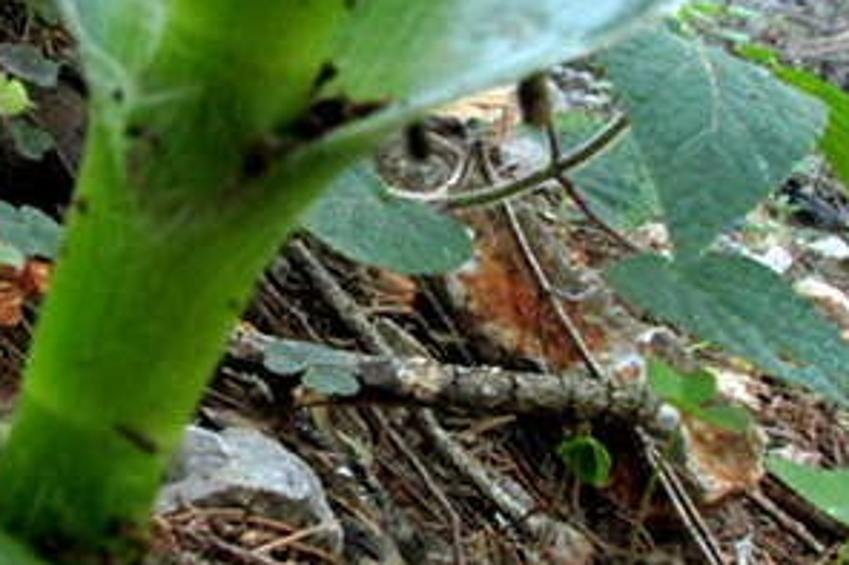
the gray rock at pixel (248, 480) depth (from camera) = 54.4 cm
